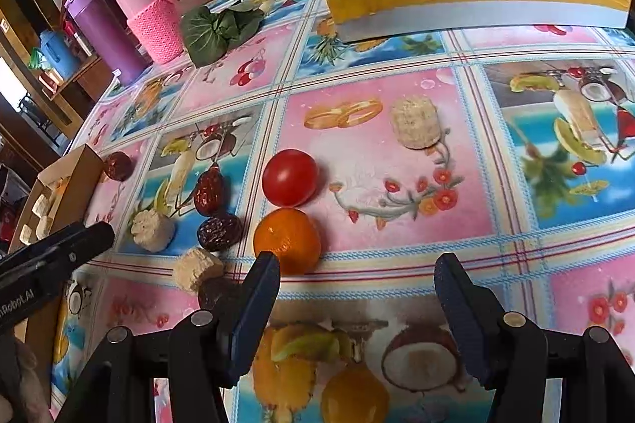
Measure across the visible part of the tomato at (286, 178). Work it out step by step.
Physical span ≈ 3.0 cm
Edge pixels: (262, 178), (318, 178)
Span in the image = 318 - 262 = 56 px
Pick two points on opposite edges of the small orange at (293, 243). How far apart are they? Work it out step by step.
Physical span ≈ 3.2 cm
Edge pixels: (260, 220), (318, 260)
Span in the image = √((318 - 260)² + (260 - 220)²) = 70 px
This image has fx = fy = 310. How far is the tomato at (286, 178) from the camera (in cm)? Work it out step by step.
Distance = focal length × physical span / span in the image = 310 × 3.0 / 56 = 16.6 cm
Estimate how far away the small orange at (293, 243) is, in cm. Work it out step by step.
Distance = focal length × physical span / span in the image = 310 × 3.2 / 70 = 14.2 cm
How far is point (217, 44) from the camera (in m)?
0.32
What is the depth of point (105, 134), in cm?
33.4
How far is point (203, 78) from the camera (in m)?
0.31
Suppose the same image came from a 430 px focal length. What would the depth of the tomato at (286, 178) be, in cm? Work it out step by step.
Distance = focal length × physical span / span in the image = 430 × 3.0 / 56 = 23.0 cm
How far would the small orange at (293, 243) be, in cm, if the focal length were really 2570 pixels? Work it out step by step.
Distance = focal length × physical span / span in the image = 2570 × 3.2 / 70 = 117.5 cm
